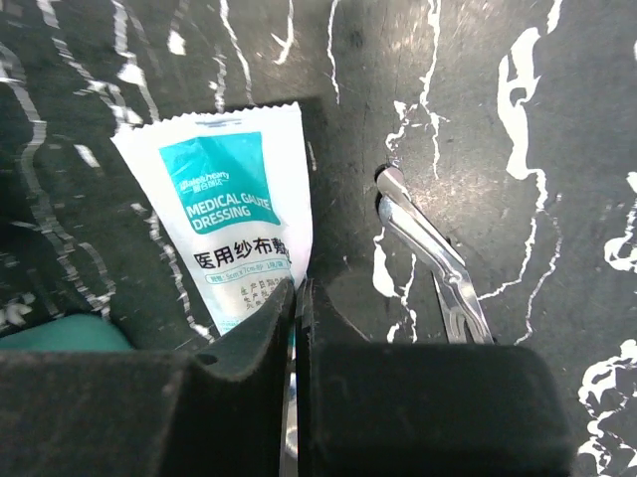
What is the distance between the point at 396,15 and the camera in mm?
132

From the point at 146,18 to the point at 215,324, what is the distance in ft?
0.430

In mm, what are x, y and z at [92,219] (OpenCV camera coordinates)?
(-99, -10, 170)

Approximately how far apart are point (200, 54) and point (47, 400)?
0.137m

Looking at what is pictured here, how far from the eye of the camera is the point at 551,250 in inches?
6.50

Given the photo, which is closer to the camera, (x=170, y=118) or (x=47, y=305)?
(x=170, y=118)

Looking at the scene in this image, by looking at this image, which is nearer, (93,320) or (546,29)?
(546,29)

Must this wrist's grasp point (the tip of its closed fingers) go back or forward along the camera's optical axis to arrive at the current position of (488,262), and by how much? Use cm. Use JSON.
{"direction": "forward", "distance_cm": 2.0}

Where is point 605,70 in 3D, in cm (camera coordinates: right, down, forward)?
(10.0, -6.0, 13.5)

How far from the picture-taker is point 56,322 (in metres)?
0.184

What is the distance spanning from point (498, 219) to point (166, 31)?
14.5 centimetres

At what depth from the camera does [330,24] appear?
13.4cm

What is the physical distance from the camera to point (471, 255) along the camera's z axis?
16.8cm

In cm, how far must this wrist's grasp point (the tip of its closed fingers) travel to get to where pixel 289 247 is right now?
2.4

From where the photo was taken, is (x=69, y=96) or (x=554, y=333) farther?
(x=554, y=333)

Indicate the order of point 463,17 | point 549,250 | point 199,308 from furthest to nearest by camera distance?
point 199,308 → point 549,250 → point 463,17

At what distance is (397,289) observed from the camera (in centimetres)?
17.7

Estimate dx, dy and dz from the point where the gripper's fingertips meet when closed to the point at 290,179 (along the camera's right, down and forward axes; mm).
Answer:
(-3, -42, 6)

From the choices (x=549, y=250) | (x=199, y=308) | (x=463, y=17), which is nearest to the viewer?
(x=463, y=17)

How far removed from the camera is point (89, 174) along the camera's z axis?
0.528ft

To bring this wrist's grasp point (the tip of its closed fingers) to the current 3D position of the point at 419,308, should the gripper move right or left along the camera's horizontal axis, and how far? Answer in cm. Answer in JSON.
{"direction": "right", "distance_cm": 5.4}

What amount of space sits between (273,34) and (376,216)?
7.8 cm

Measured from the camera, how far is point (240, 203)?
0.520 feet

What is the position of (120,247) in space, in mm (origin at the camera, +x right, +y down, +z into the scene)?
(-89, 3, 175)

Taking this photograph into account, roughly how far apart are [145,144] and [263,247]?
0.062m

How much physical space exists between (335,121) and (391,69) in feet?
0.088

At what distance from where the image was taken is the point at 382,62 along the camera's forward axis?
0.452 ft
